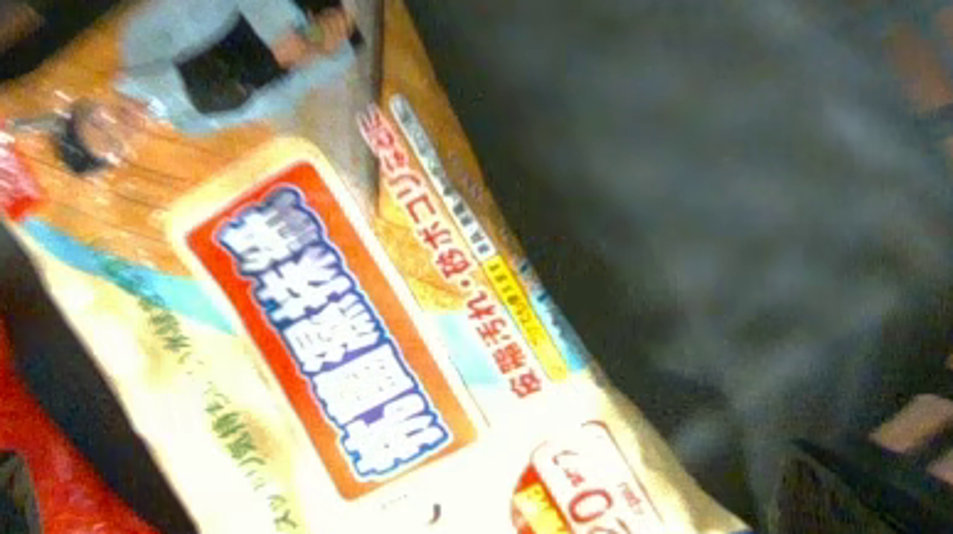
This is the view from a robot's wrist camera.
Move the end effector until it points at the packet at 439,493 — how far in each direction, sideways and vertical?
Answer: 0.3 in right, 3.6 in down
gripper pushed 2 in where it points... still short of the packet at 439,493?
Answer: Yes
